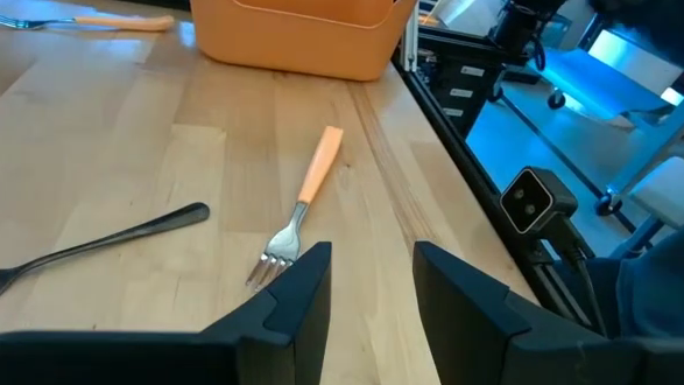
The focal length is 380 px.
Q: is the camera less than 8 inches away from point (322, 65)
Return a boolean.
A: False
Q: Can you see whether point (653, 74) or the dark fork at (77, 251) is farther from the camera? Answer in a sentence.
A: Given point (653, 74) and the dark fork at (77, 251), the farther one from the lens is point (653, 74).
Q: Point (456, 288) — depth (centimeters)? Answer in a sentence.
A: Point (456, 288) sits 7.7 centimeters from the camera.
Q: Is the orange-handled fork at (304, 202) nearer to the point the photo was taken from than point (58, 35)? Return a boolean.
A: True
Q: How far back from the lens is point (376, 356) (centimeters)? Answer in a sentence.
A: From where the picture was taken, point (376, 356) is about 22.0 centimeters away.
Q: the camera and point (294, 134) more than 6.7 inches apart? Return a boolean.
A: True
